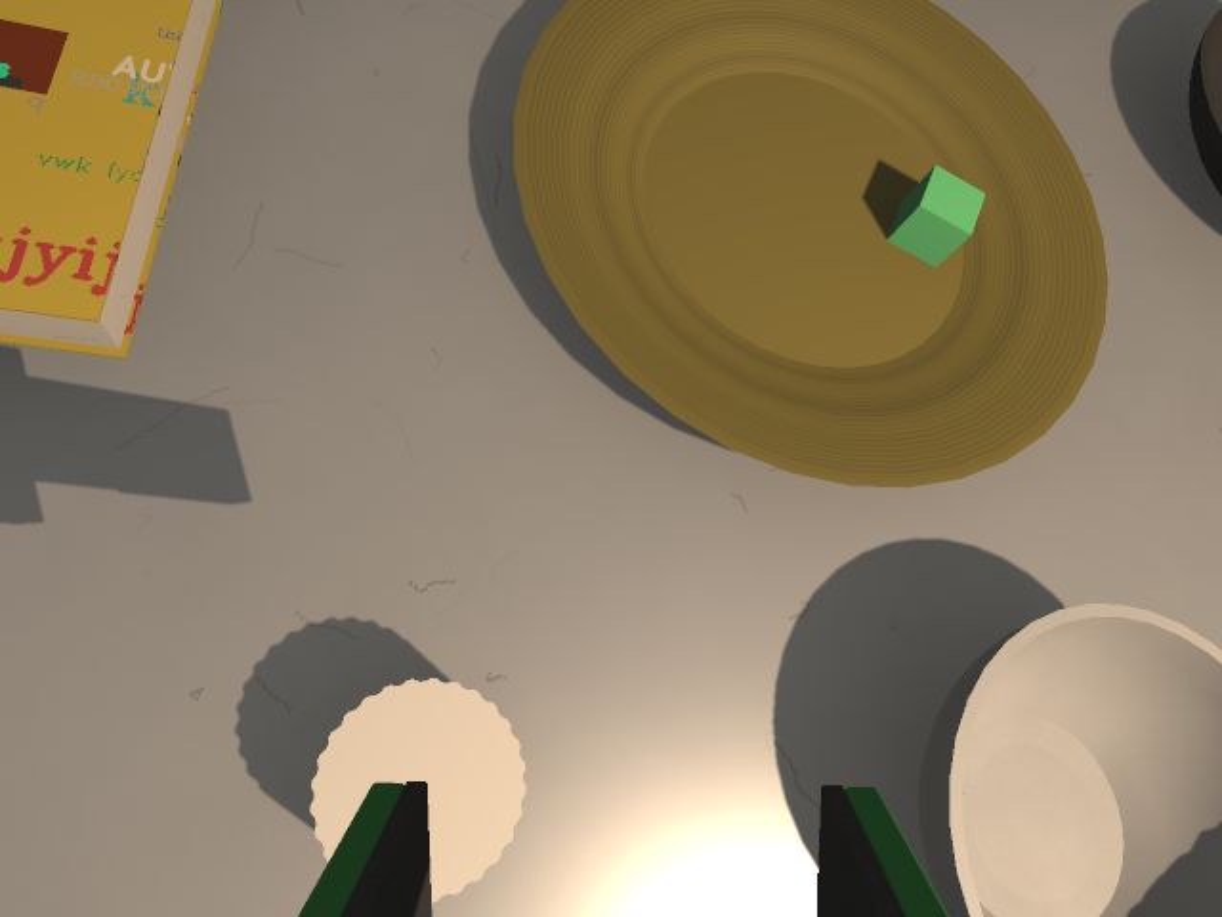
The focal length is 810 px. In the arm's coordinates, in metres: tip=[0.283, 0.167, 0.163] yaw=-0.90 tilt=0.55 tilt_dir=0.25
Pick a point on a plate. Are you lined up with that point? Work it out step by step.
Plate: at (779, 220)
Where the gripper would land: (514, 797)
Offset right in the picture ~ 0.077 m
Offset up in the picture ~ 0.165 m
Picture right, in the arm's axes = (cos(yaw), sin(yaw)) = (cos(-0.90), sin(-0.90)) = (0.622, -0.783)
Picture up, in the arm's axes = (-sin(yaw), cos(yaw)) = (0.783, 0.622)
Move = offset right * picture right + offset up * picture up = 0.077 * (0.622, -0.783) + 0.165 * (0.783, 0.622) = (0.177, 0.042) m
New position = tip + move = (0.283, 0.167) + (0.177, 0.042) = (0.460, 0.209) m
Length of the move = sqrt(0.177**2 + 0.042**2) = 0.182 m
Lined up (within 0.02 m)? 0.182 >= 0.02, so no
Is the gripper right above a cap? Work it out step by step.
Cap: at (436, 753)
Where the gripper would land: (514, 797)
Offset right in the picture ~ -0.016 m
Offset up in the picture ~ 0.007 m
Picture right, in the arm's axes = (cos(yaw), sin(yaw)) = (cos(-0.90), sin(-0.90)) = (0.622, -0.783)
Picture up, in the arm's axes = (-sin(yaw), cos(yaw)) = (0.783, 0.622)
Move = offset right * picture right + offset up * picture up = -0.016 * (0.622, -0.783) + 0.007 * (0.783, 0.622) = (-0.004, 0.017) m
New position = tip + move = (0.283, 0.167) + (-0.004, 0.017) = (0.279, 0.184) m
Length of the move = sqrt((-0.004)**2 + 0.017**2) = 0.017 m
Lined up (within 0.02 m)? 0.017 < 0.02, so yes
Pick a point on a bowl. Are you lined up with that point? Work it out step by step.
Bowl: at (1079, 772)
Where the gripper would land: (514, 797)
Offset right in the picture ~ 0.153 m
Offset up in the picture ~ 0.005 m
Picture right, in the arm's axes = (cos(yaw), sin(yaw)) = (cos(-0.90), sin(-0.90)) = (0.622, -0.783)
Picture up, in the arm's axes = (-sin(yaw), cos(yaw)) = (0.783, 0.622)
Move = offset right * picture right + offset up * picture up = 0.153 * (0.622, -0.783) + 0.005 * (0.783, 0.622) = (0.099, -0.117) m
New position = tip + move = (0.283, 0.167) + (0.099, -0.117) = (0.382, 0.050) m
Length of the move = sqrt(0.099**2 + (-0.117)**2) = 0.153 m
Lined up (within 0.02 m)? 0.153 >= 0.02, so no
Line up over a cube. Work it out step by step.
Cube: at (936, 216)
Where the gripper would land: (514, 797)
Offset right in the picture ~ 0.120 m
Offset up in the picture ~ 0.161 m
Picture right, in the arm's axes = (cos(yaw), sin(yaw)) = (cos(-0.90), sin(-0.90)) = (0.622, -0.783)
Picture up, in the arm's axes = (-sin(yaw), cos(yaw)) = (0.783, 0.622)
Move = offset right * picture right + offset up * picture up = 0.120 * (0.622, -0.783) + 0.161 * (0.783, 0.622) = (0.201, 0.006) m
New position = tip + move = (0.283, 0.167) + (0.201, 0.006) = (0.484, 0.173) m
Length of the move = sqrt(0.201**2 + 0.006**2) = 0.201 m
Lined up to begin with (within 0.02 m)? 0.201 >= 0.02, so no
